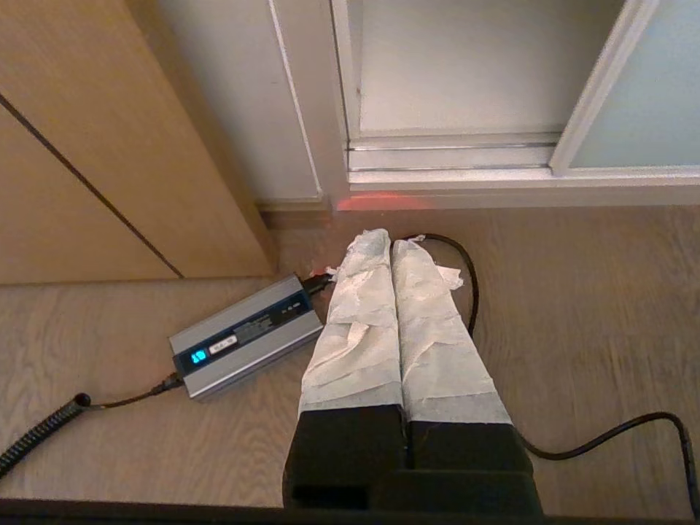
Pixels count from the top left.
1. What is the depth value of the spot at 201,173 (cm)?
53.1 cm.
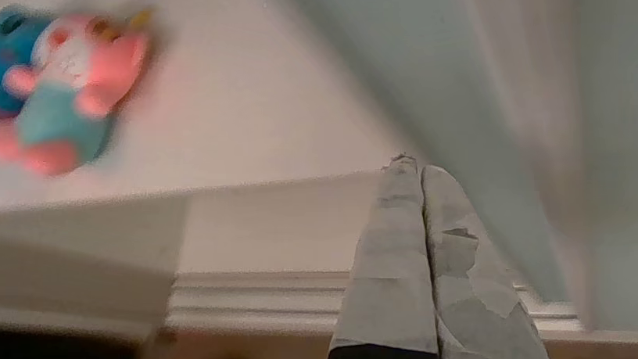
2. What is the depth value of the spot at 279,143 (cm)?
47.2 cm.
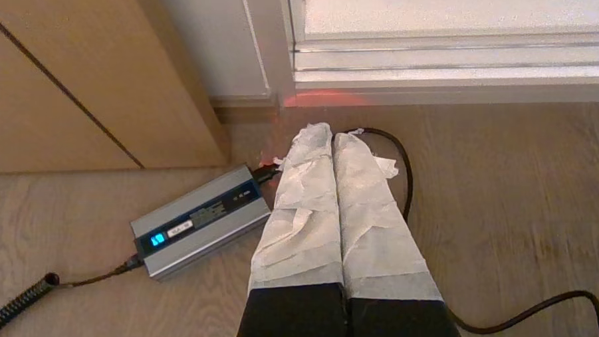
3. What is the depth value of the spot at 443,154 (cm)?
79.2 cm.
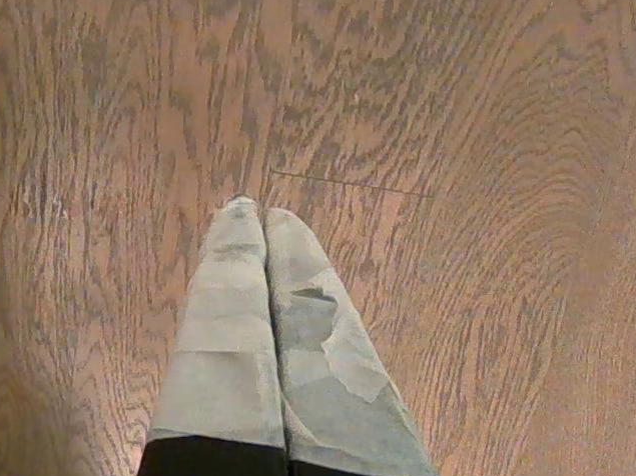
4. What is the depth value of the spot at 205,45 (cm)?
48.8 cm.
